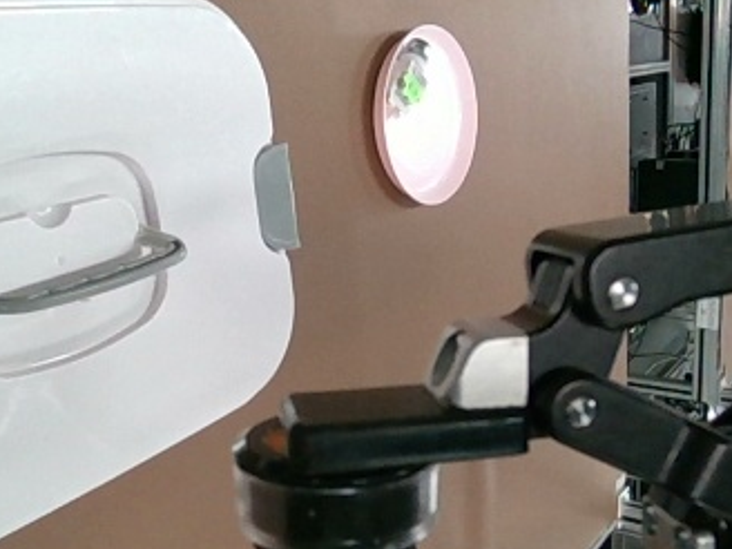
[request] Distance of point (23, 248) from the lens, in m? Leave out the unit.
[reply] 0.397
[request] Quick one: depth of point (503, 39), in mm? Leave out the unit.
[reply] 1060
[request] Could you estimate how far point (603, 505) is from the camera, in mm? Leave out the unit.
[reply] 1483
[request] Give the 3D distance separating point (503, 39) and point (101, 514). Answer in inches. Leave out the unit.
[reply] 28.6
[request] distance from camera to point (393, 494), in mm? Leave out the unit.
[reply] 122
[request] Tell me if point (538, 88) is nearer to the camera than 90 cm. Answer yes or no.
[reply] no
